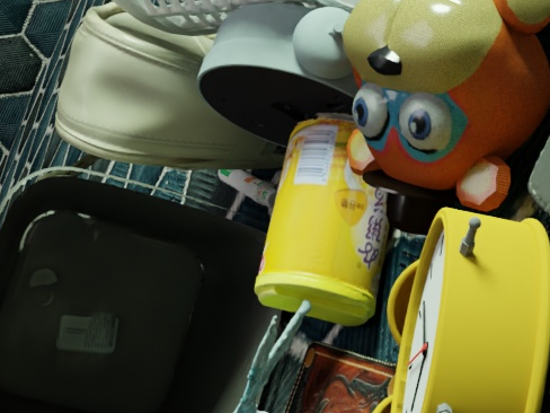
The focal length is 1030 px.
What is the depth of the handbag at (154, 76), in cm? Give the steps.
Opposite edges: (57, 98), (282, 157)
Actual size: about 17.4 cm
Size in the image = sqrt((282 - 57)^2 + (157 - 98)^2) = 233 px
Distance = focal length * actual size / size in the image = 1030 * 17.4 / 233 = 76.9 cm
